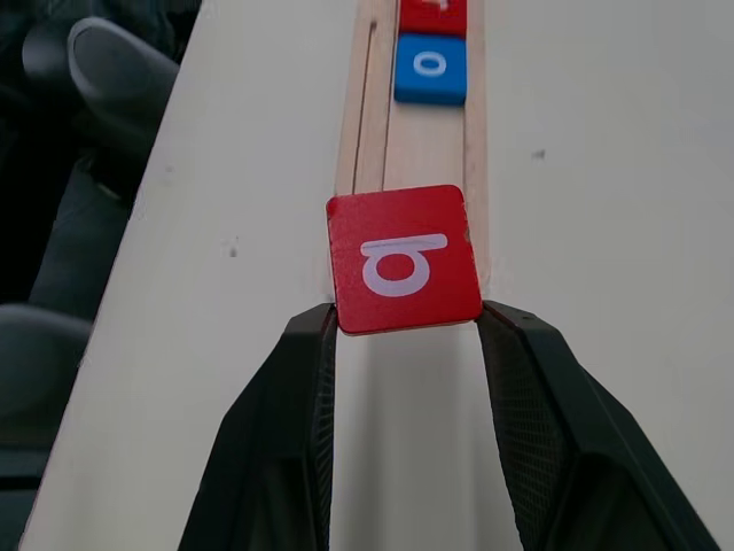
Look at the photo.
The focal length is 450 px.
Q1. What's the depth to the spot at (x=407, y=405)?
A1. 162 mm or so.

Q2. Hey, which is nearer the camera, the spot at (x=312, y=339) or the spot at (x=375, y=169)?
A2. That's the spot at (x=312, y=339).

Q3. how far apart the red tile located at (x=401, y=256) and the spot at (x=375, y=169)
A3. The distance is about 99 mm.

